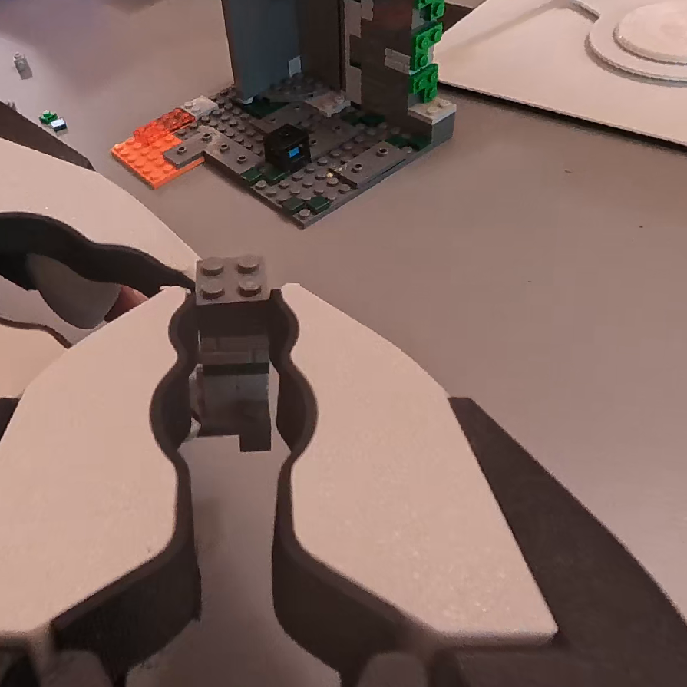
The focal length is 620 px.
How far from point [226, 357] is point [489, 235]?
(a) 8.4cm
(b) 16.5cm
(b) 16.5cm
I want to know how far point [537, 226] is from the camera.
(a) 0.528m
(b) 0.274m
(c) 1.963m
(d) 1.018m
(b) 0.274m
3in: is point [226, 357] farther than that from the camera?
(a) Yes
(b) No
(a) Yes
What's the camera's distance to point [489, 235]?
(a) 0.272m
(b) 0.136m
(a) 0.272m
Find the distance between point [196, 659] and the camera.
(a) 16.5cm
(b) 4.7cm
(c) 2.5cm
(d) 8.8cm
(a) 16.5cm
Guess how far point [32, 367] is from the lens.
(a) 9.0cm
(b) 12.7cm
(b) 12.7cm
